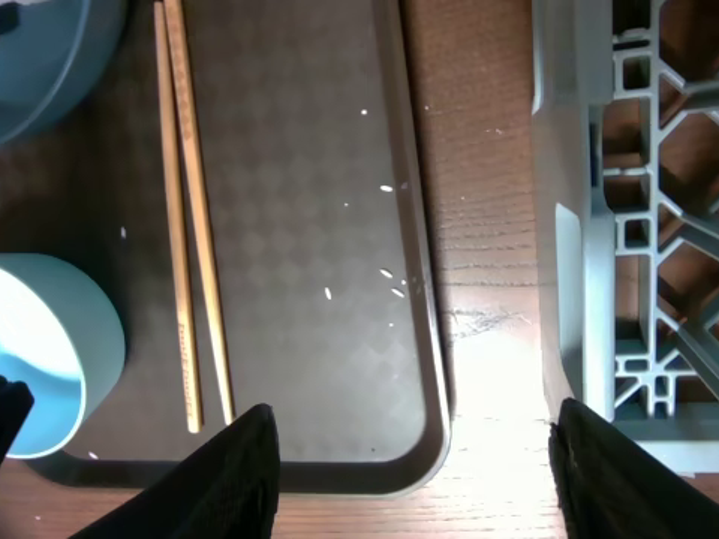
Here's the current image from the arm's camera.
Input: How deep is the light-blue bowl at (27,328) relative to the fingertips, in the gripper's pointing direction? Report lengths in inches.
Output: About 7.3 in along the axis.
Input: Horizontally speaking, is the light-blue bowl at (27,328) right of the tool tip? Yes or no?
Output: no
